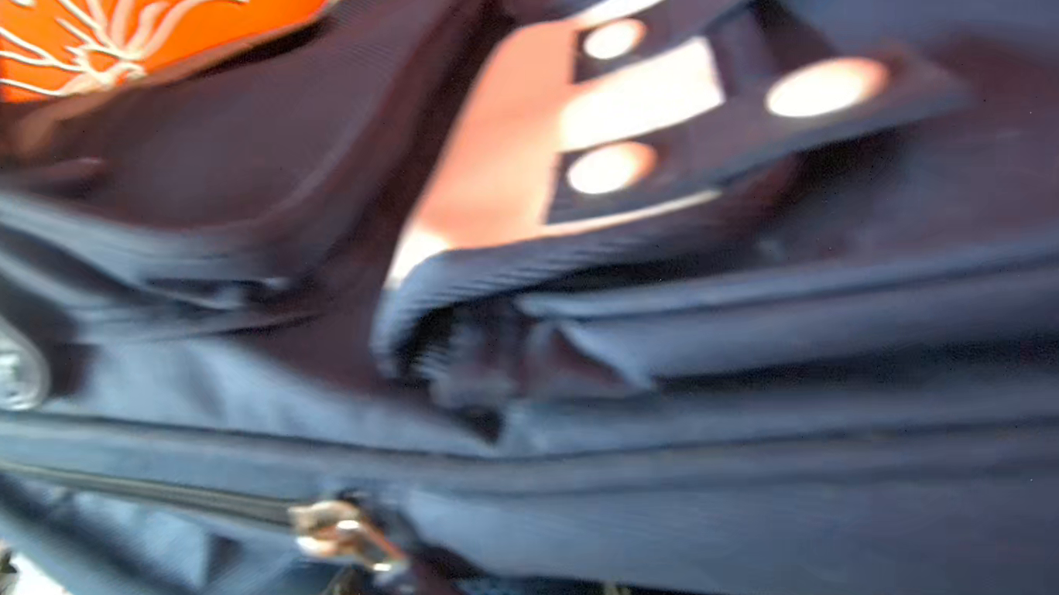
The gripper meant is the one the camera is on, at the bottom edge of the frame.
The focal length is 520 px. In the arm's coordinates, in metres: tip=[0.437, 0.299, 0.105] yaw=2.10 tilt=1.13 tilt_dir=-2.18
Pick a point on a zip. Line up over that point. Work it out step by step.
Zip: pixel (337, 533)
Going straight down, the gripper lands at: (476, 590)
Offset right in the picture ≈ -0.005 m
Offset up in the picture ≈ 0.007 m
Picture right, in the arm's axes = (cos(yaw), sin(yaw)) = (cos(2.10), sin(2.10)) = (-0.505, 0.863)
Picture up, in the arm's axes = (-sin(yaw), cos(yaw)) = (-0.863, -0.505)
Move = offset right · picture right + offset up · picture up = -0.005 · (-0.505, 0.863) + 0.007 · (-0.863, -0.505) = (-0.004, -0.008) m
Target = tip + move = (0.437, 0.299) + (-0.004, -0.008) = (0.433, 0.291) m
Length of the move = √((-0.004)² + (-0.008)²) = 0.009 m
Lined up already (within 0.02 m)? 0.009 < 0.02, so yes
